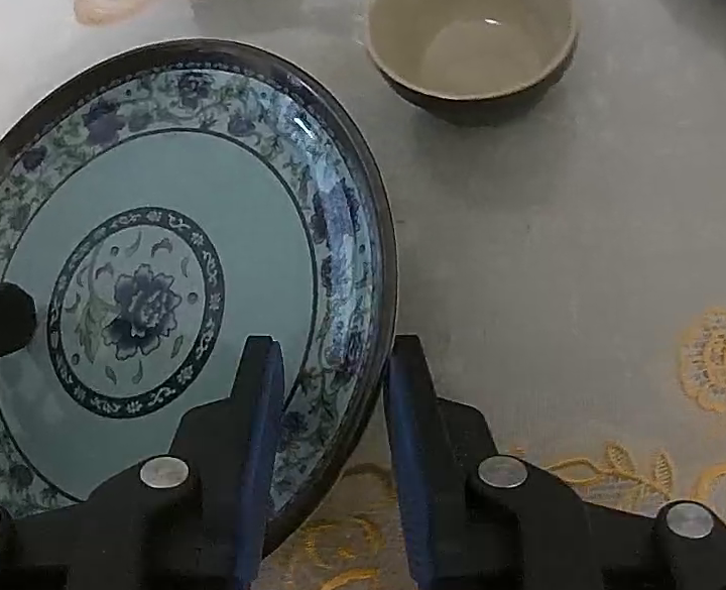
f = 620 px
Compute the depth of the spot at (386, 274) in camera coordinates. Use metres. 0.127 metres
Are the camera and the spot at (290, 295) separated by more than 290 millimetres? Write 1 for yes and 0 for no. 0
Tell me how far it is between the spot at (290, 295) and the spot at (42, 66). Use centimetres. 20.0 centimetres
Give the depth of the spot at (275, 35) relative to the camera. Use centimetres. 21.1 centimetres
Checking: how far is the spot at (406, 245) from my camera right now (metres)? 0.172 metres
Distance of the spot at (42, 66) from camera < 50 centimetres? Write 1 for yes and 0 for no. 1
